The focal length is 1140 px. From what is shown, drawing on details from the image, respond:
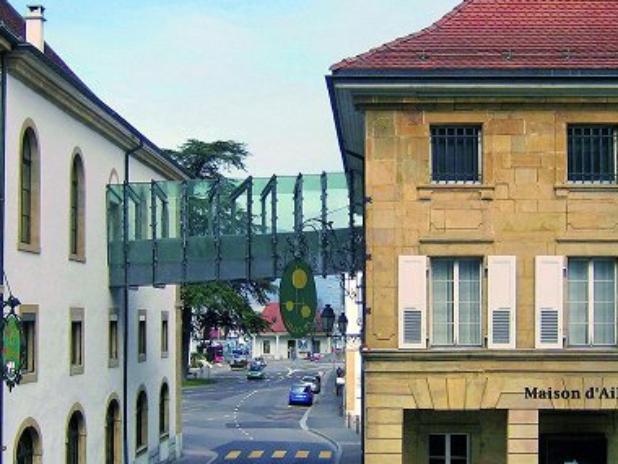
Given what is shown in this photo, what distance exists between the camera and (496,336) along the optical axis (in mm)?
22199

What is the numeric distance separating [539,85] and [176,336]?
24.4 meters

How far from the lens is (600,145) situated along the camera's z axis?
22744 millimetres

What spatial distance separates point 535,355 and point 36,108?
40.9 feet

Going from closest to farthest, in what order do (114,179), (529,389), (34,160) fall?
(529,389) → (34,160) → (114,179)

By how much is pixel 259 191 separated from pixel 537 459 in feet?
36.1

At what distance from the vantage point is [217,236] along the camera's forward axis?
31011mm

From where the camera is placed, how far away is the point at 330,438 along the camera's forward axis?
5039cm

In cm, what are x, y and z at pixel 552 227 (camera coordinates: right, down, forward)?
(480, -10, 2238)

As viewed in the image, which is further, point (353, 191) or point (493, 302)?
point (353, 191)

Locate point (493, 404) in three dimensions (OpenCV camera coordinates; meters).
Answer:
(3.61, 3.37, 22.13)

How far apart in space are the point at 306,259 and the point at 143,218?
6.81 m

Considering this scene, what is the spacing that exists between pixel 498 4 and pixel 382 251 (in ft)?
20.5

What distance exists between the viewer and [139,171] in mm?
37873

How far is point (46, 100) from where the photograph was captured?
26819 millimetres

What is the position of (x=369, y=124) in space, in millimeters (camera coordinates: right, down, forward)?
(1212, -2129, 22609)

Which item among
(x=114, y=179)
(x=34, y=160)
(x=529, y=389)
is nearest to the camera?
(x=529, y=389)

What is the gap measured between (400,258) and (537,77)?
439 cm

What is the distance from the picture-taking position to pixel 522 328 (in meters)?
22.3

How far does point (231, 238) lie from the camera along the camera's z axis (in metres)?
30.8

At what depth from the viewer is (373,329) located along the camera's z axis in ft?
73.3
